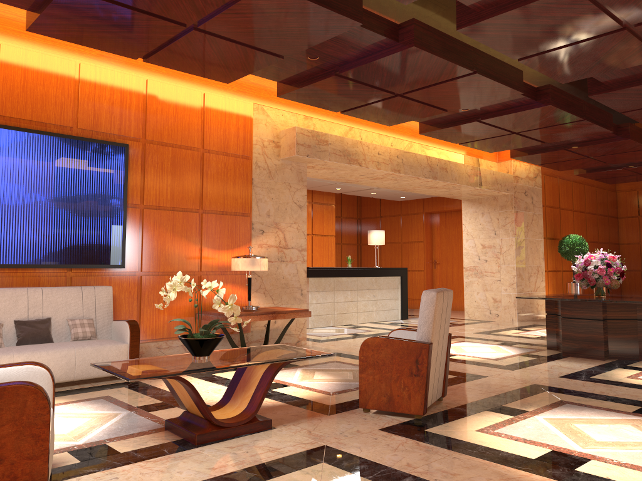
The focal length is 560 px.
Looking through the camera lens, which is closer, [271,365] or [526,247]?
[271,365]

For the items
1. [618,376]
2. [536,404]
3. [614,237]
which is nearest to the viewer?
[536,404]

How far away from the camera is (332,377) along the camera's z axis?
5770mm

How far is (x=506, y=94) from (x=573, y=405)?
386 cm

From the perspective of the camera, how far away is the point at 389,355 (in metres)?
4.26

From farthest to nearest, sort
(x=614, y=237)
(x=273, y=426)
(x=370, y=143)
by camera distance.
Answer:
(x=614, y=237), (x=370, y=143), (x=273, y=426)

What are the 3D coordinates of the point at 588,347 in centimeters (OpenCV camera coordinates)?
(335, 162, 696)

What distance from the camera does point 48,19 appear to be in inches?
189

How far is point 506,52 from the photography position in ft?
18.2

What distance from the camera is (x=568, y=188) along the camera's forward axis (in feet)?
48.3

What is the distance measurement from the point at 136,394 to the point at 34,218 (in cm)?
221

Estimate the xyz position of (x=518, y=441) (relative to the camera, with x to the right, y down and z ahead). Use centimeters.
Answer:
(129, 146, 362)

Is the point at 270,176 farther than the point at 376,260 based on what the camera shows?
No

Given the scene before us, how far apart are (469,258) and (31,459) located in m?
11.3

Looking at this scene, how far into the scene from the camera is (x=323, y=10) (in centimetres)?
466

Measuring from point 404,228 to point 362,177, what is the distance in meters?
6.37

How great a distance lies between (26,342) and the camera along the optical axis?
5290 millimetres

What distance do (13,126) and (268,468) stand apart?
4.51 m

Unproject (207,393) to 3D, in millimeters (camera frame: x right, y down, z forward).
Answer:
(-1034, 1589, 5047)

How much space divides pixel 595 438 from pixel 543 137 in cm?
640

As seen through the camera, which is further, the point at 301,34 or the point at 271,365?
the point at 301,34

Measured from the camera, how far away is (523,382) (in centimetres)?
549

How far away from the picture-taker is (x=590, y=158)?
10.9 m
